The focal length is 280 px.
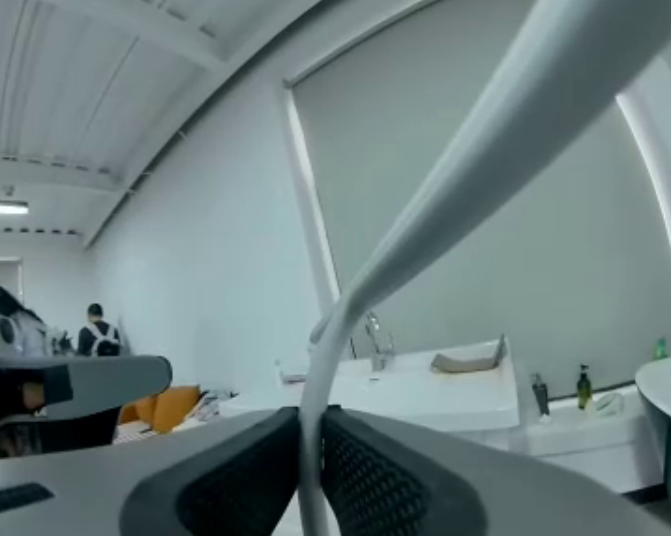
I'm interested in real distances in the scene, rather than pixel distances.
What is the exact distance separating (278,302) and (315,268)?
0.29 m

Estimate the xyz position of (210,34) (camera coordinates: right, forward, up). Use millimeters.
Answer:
(-825, 1479, 1589)

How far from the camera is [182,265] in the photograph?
2.05m

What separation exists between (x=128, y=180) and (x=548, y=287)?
11.336ft

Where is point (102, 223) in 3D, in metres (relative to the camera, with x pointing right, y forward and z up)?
(-3.018, 2.982, 0.561)

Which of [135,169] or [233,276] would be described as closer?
[233,276]

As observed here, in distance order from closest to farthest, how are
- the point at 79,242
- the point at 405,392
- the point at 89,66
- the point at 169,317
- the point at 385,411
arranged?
the point at 385,411 < the point at 405,392 < the point at 89,66 < the point at 169,317 < the point at 79,242

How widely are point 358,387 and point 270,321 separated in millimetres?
723

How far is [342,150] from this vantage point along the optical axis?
1570 millimetres

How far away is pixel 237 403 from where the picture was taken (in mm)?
1020

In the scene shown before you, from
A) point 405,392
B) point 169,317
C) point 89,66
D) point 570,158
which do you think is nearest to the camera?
point 405,392

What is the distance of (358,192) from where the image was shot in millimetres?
1511

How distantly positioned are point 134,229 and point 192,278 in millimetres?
1330

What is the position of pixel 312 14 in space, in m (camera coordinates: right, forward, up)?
(-0.131, 1.492, 1.687)

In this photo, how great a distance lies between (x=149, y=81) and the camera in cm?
165.5

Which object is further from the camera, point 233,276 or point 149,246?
point 149,246

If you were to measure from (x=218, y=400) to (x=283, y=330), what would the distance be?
2.287ft

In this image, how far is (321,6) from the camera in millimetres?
1460

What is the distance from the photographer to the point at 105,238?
10.210 ft

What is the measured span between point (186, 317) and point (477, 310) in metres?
1.97

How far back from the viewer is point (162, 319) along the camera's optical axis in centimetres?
221.7

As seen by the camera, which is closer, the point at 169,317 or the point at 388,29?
the point at 388,29

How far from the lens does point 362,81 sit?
4.952 feet
